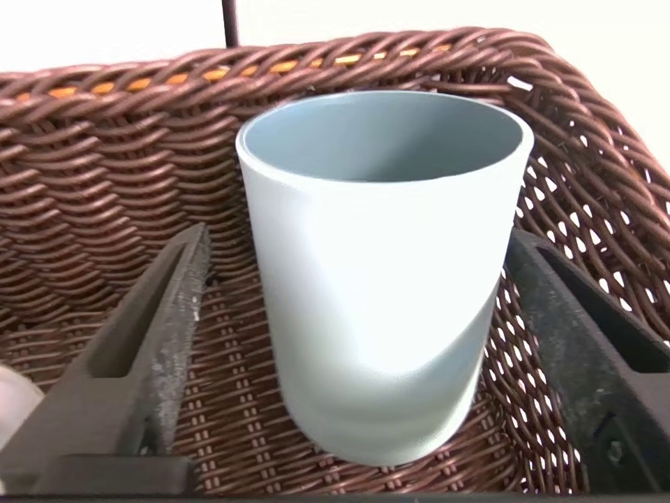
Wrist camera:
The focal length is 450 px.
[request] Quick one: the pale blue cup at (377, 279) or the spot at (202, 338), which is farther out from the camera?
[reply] I'd go with the spot at (202, 338).
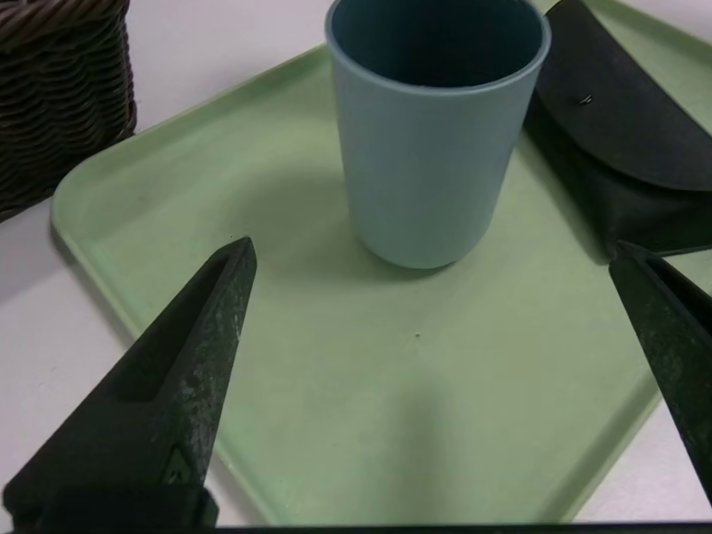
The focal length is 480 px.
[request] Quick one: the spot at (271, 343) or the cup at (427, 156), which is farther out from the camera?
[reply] I'd go with the spot at (271, 343).
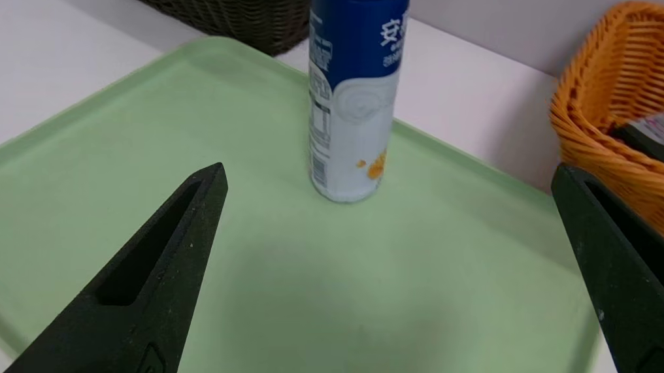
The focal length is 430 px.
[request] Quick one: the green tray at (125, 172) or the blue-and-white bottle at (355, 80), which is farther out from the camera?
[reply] I'd go with the green tray.
